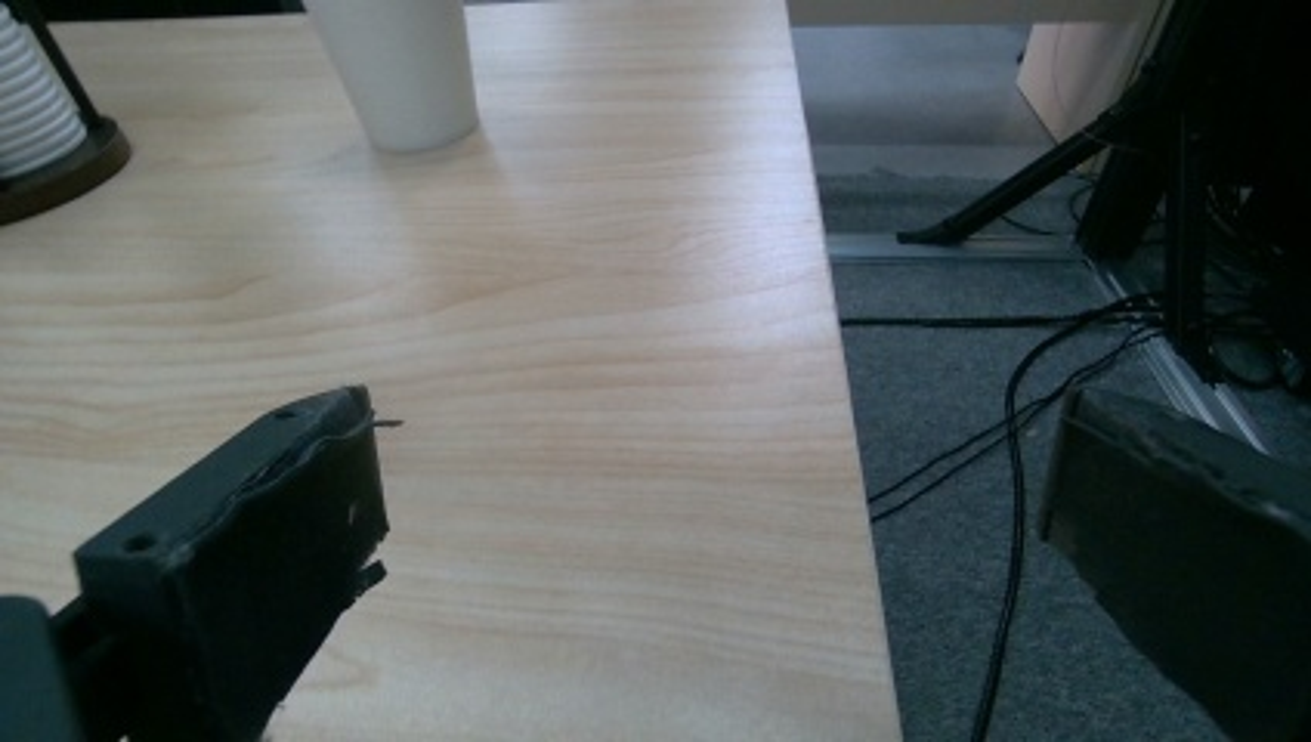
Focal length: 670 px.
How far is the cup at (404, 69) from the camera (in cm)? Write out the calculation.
Actual span ≈ 5.4 cm
Endpoints: (342, 78), (468, 61)
Apparent span = √((468 - 342)² + (78 - 61)²) = 127 px
Depth = focal length × actual span / apparent span = 670 × 5.4 / 127 = 28.5 cm
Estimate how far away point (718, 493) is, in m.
0.16
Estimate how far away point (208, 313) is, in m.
0.22
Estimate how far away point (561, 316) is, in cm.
21.0
